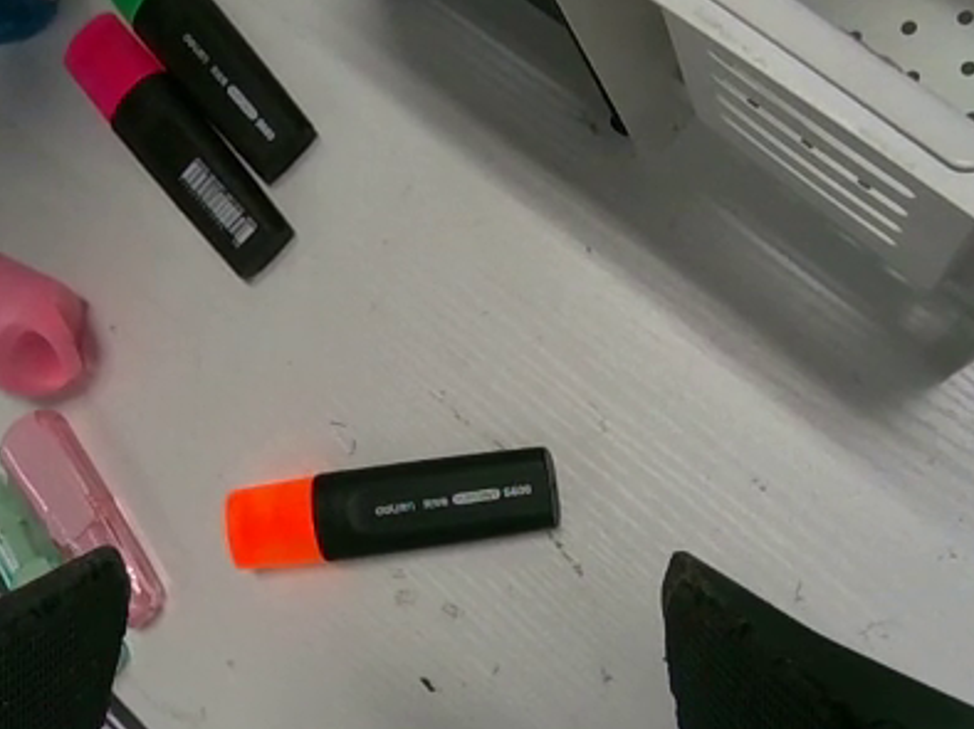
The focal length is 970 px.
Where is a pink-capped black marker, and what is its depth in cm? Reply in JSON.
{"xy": [189, 159], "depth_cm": 31.4}
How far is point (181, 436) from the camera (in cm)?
33.1
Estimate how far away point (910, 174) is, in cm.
13.5
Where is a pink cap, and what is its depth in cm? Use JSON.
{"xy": [6, 324], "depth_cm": 31.0}
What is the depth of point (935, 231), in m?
0.17
